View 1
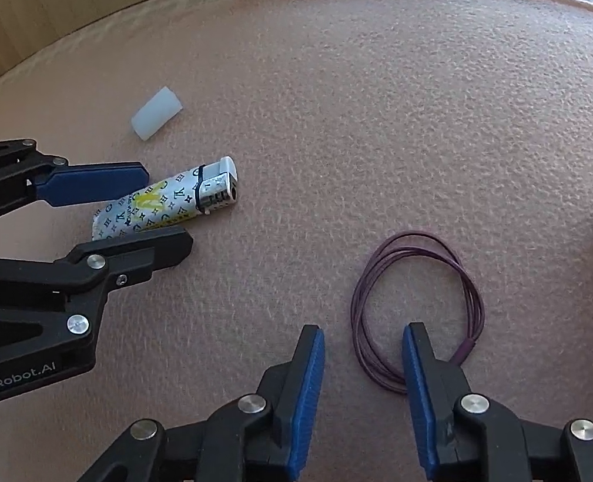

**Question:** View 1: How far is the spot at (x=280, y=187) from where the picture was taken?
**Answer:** 15.4 cm

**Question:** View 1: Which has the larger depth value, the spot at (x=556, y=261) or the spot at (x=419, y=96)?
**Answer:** the spot at (x=419, y=96)

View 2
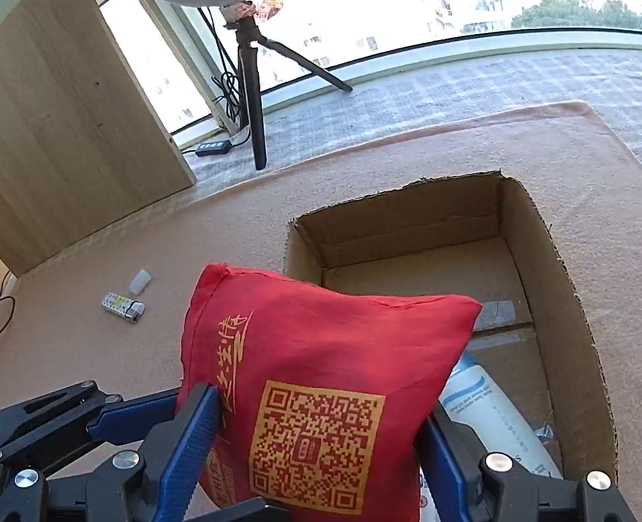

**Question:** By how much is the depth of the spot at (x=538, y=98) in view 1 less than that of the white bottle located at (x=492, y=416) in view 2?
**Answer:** 2.8 cm

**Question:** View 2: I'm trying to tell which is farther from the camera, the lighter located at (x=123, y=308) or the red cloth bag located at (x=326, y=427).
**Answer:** the lighter

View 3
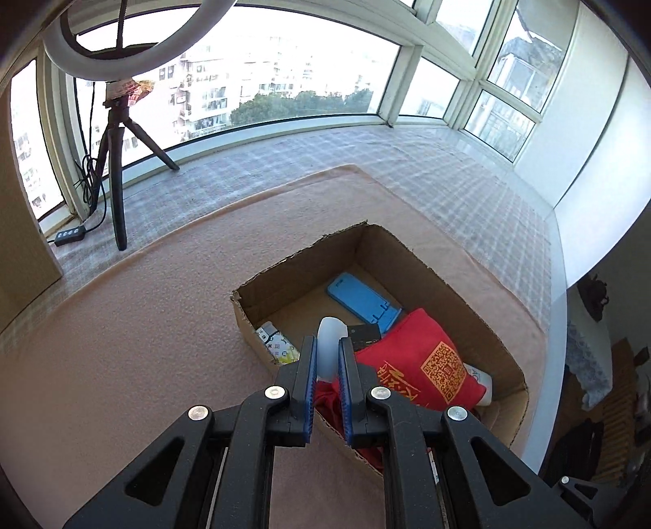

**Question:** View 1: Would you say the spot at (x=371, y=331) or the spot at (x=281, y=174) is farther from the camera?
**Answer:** the spot at (x=281, y=174)

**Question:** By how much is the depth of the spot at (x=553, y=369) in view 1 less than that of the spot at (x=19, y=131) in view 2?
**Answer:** 30.3 cm

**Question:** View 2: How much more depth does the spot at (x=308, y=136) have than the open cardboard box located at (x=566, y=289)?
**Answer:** 29.6 cm

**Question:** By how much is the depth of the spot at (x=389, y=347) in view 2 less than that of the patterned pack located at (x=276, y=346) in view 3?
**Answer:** 12.1 cm

